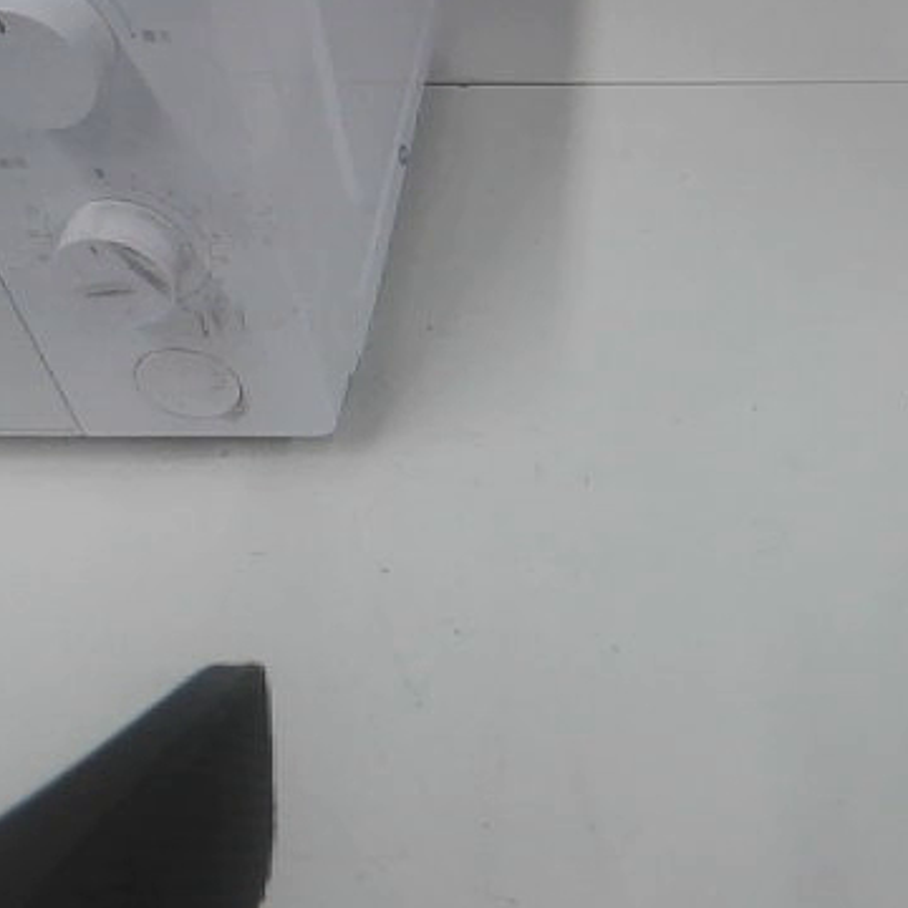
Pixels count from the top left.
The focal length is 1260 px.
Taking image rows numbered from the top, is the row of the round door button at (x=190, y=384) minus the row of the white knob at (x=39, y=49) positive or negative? positive
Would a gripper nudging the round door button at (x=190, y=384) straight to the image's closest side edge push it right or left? left
